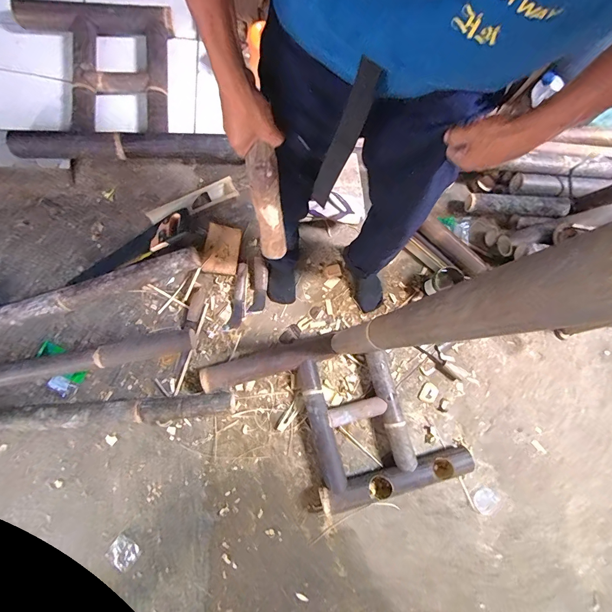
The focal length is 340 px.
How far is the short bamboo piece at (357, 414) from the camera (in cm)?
111.2
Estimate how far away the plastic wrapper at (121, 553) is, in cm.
98.8
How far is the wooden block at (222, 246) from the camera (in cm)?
117.0
